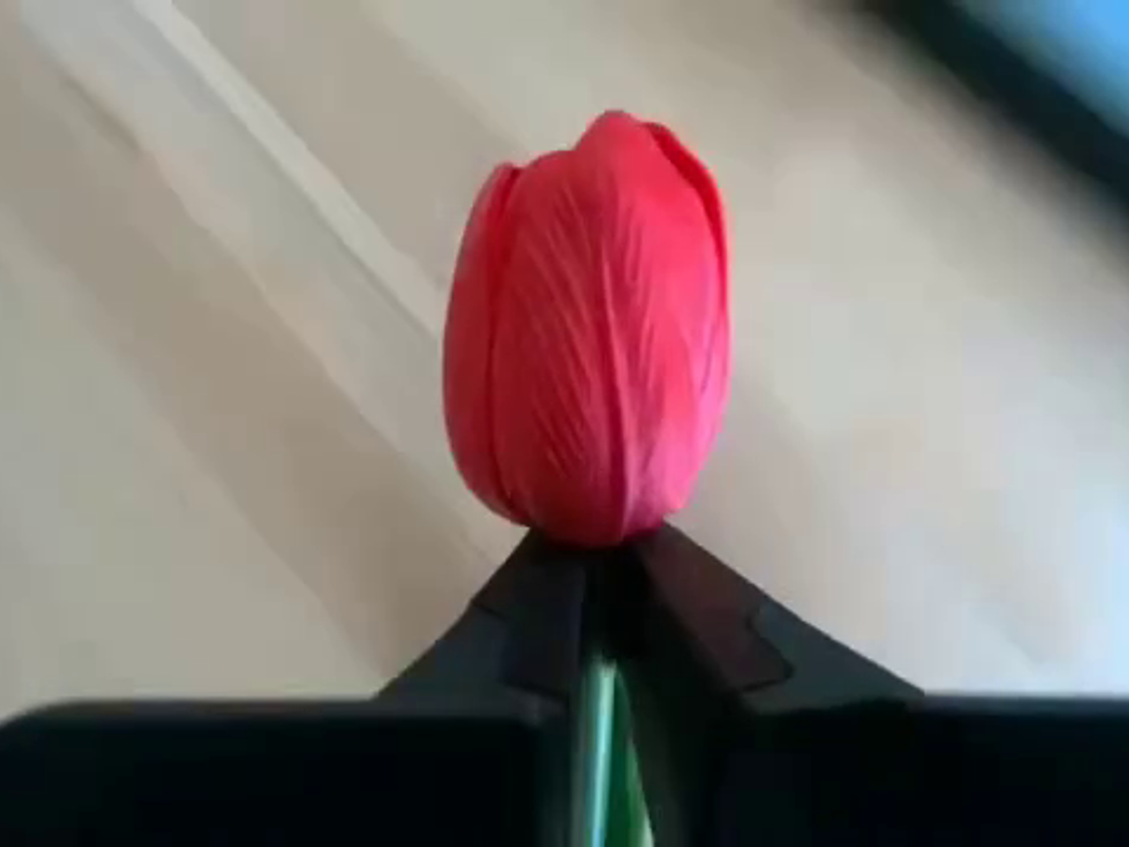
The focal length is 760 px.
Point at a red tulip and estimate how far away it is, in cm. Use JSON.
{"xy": [586, 330], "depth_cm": 8.9}
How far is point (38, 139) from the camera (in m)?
0.293
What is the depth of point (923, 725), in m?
0.037
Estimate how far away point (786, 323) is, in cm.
23.7
